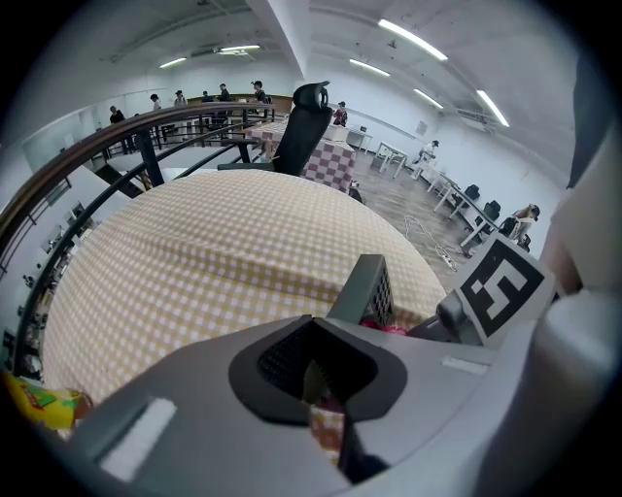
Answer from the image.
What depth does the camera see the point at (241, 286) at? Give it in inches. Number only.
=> 8.2
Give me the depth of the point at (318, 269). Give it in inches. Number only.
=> 10.2
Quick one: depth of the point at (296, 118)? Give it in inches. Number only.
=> 27.9
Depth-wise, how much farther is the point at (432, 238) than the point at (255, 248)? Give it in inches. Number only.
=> 73.4
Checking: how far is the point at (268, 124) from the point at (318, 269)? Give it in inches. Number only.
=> 76.8
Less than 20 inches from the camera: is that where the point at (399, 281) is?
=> Yes
